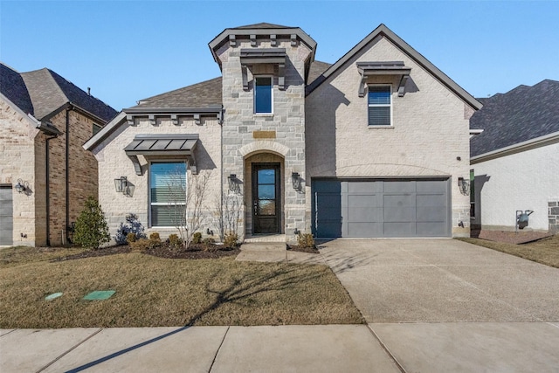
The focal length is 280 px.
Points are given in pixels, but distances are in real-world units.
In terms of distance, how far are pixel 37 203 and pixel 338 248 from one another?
11.2 meters

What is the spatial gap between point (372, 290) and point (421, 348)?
6.48ft

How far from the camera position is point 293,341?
11.5 ft

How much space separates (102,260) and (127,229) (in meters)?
2.71

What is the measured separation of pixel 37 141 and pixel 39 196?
2.08 m

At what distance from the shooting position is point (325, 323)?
156 inches

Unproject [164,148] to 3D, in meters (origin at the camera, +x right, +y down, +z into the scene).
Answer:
(-3.84, -1.29, 9.35)

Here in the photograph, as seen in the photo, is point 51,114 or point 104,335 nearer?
point 104,335

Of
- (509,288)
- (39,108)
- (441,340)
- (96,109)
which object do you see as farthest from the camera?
(96,109)

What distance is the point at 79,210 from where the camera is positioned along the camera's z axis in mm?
12562

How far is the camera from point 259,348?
3.38 m

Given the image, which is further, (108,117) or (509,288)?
(108,117)

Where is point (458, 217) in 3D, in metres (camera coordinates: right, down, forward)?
(7.02, 1.20, 10.93)

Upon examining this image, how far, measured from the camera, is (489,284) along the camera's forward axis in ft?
18.7

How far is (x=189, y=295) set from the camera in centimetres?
491

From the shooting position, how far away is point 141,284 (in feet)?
18.2

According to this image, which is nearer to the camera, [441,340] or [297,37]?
[441,340]

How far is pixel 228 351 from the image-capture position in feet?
10.9

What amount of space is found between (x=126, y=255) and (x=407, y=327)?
7.51 metres

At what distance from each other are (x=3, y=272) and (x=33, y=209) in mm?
4688

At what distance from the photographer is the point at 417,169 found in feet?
36.0

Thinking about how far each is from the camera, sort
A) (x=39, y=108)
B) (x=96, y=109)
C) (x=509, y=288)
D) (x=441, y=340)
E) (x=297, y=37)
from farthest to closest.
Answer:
(x=96, y=109) > (x=39, y=108) > (x=297, y=37) > (x=509, y=288) > (x=441, y=340)

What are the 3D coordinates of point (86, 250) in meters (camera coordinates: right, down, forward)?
(-6.51, 2.14, 9.40)
